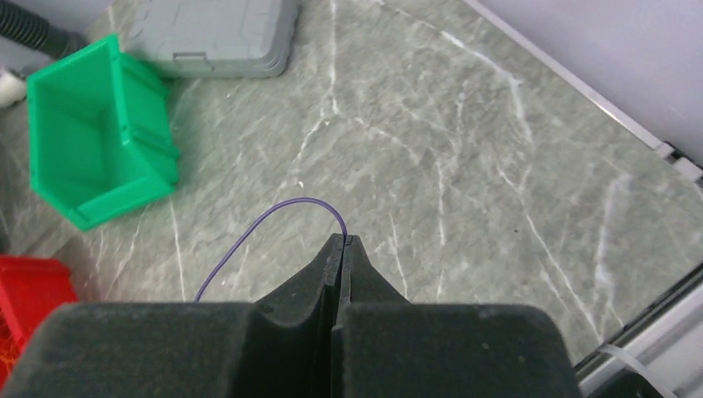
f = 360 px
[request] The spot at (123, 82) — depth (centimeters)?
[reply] It's 37.0 centimeters away.
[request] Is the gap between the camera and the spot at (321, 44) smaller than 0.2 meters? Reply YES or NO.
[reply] NO
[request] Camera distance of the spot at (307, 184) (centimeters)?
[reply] 37.7 centimeters, roughly.
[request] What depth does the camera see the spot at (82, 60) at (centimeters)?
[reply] Roughly 39.5 centimeters.
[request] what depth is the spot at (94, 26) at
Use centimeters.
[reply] Looks like 52.0 centimeters.
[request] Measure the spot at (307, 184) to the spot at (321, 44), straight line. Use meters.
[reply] The distance is about 0.170 meters.
